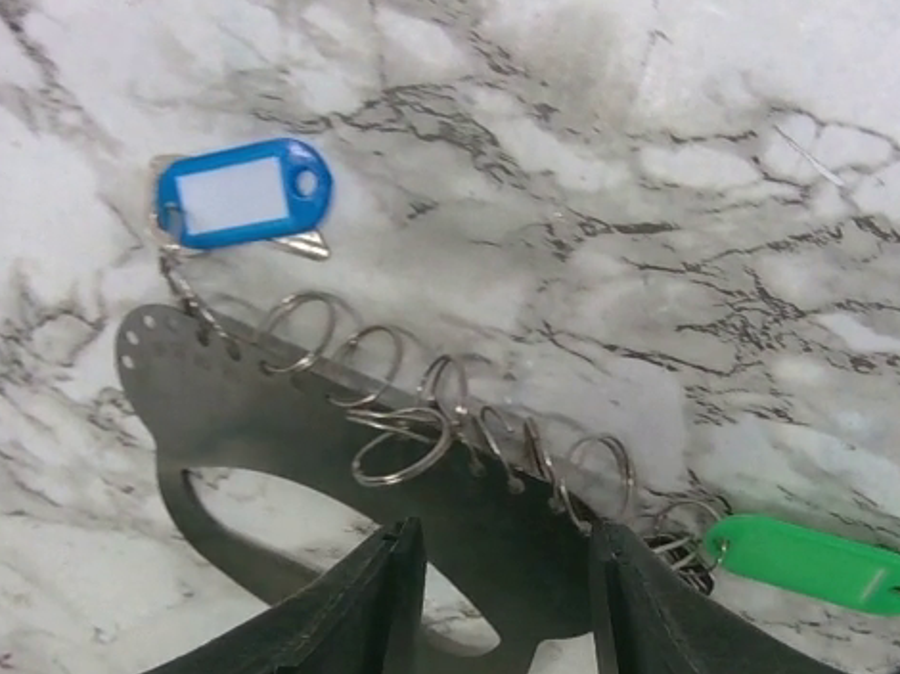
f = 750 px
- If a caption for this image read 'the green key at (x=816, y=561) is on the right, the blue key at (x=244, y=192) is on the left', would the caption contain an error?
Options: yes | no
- no
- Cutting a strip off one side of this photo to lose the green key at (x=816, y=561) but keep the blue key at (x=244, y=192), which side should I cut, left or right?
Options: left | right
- right
